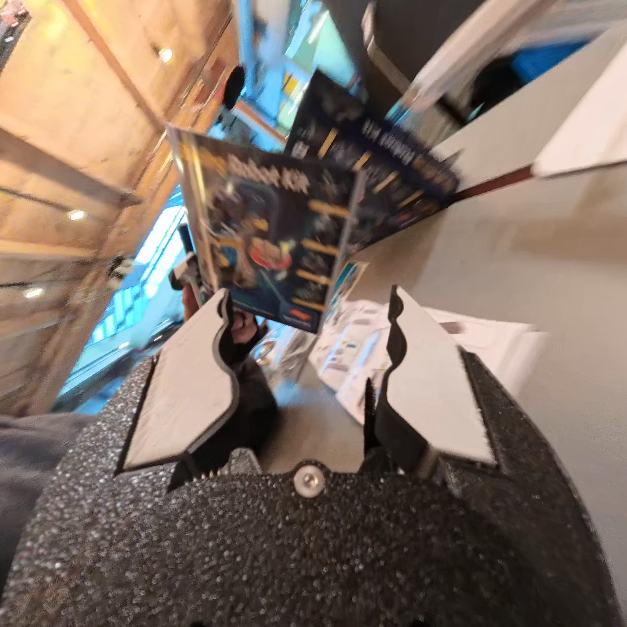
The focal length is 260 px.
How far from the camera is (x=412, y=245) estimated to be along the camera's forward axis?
15.06 inches

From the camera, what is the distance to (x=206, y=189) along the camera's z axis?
0.201m

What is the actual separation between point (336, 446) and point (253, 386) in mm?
201

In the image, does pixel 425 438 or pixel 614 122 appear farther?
pixel 614 122

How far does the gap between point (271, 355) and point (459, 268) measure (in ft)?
1.604

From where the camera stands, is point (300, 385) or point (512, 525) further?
point (300, 385)

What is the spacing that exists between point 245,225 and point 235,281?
0.054 meters

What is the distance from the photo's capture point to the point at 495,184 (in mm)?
287

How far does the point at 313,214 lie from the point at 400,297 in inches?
3.73

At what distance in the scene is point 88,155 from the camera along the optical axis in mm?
3491

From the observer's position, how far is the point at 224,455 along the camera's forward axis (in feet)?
0.229

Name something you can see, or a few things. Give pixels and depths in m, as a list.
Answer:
- dark printed box (380,163): 0.323 m
- booklet (271,231): 0.199 m

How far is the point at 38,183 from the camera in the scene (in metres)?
3.053

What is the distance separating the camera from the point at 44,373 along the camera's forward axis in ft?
14.896

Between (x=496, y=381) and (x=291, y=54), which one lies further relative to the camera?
(x=291, y=54)

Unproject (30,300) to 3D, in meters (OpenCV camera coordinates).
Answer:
(-4.217, -0.197, 3.925)

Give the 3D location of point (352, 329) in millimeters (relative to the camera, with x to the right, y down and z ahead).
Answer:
(53, 22, 364)

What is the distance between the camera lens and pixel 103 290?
4.727 meters
